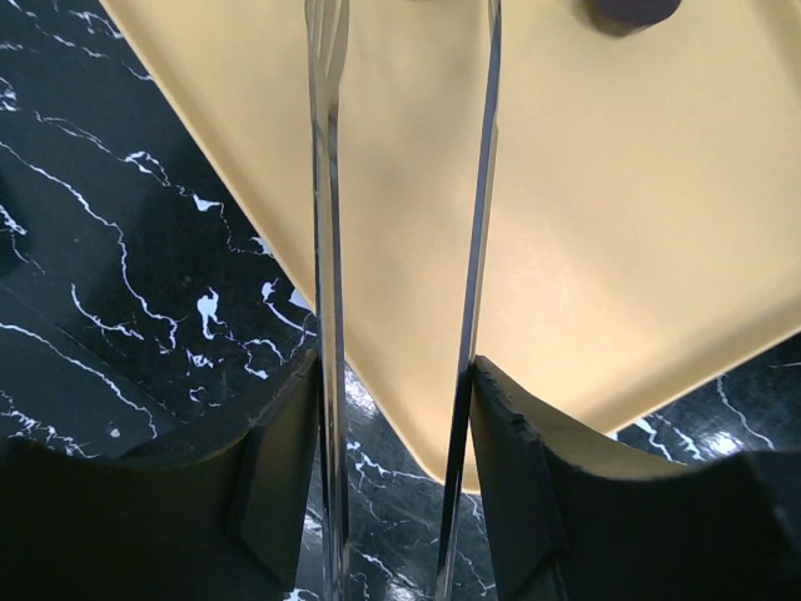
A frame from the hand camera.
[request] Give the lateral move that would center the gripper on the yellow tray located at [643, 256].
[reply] For the yellow tray located at [643, 256]: 0.106 meters to the right.
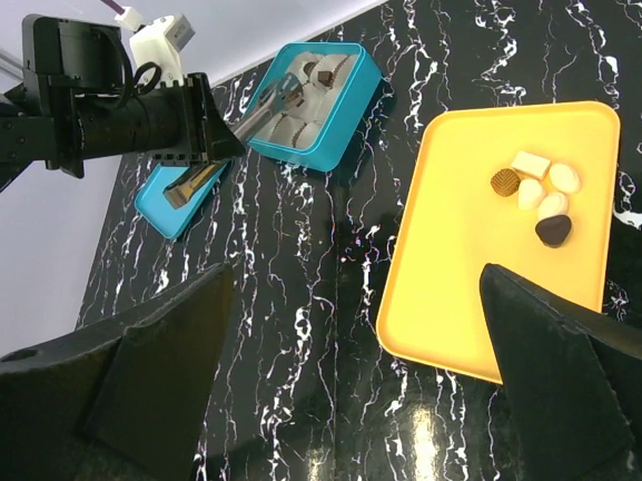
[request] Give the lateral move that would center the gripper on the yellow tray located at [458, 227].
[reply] For the yellow tray located at [458, 227]: 0.115 meters to the right.
